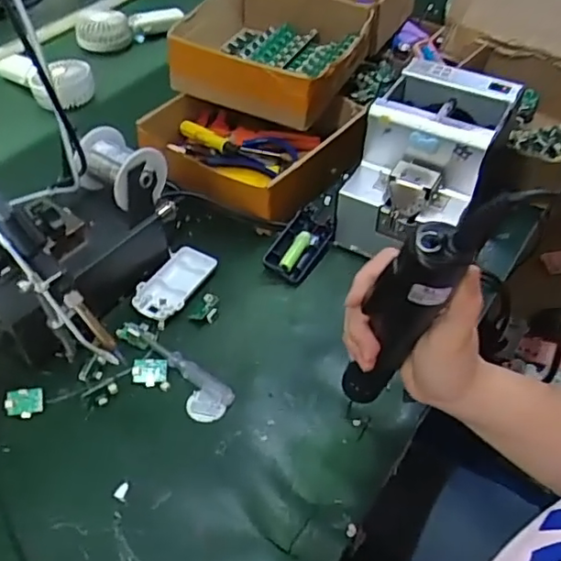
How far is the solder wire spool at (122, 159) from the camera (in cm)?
57.1
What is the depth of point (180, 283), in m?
0.60
